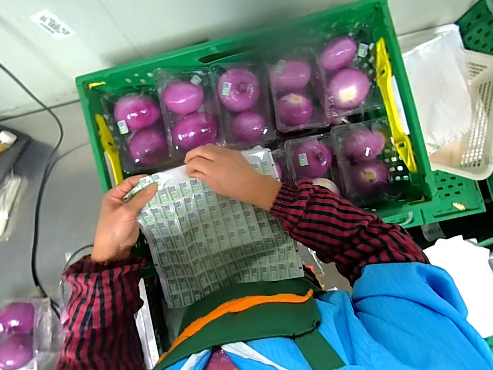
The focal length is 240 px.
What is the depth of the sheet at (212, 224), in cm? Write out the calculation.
Opposite edges: (125, 198), (272, 157)
Physical size ≈ 27.5 cm
Size in pixels = √((272 - 125)² + (198 - 157)²) = 153 px
Distance = focal length · physical size / size in pixels = 240 · 27.5 / 153 = 43.1 cm
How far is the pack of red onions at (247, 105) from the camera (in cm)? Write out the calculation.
Opposite edges: (235, 62), (252, 147)
Physical size ≈ 19.4 cm
Size in pixels = √((252 - 235)² + (147 - 62)²) = 87 px
Distance = focal length · physical size / size in pixels = 240 · 19.4 / 87 = 53.5 cm
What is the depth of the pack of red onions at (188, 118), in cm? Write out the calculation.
Opposite edges: (160, 68), (180, 158)
Physical size ≈ 19.4 cm
Size in pixels = √((180 - 160)² + (158 - 68)²) = 92 px
Distance = focal length · physical size / size in pixels = 240 · 19.4 / 92 = 50.6 cm
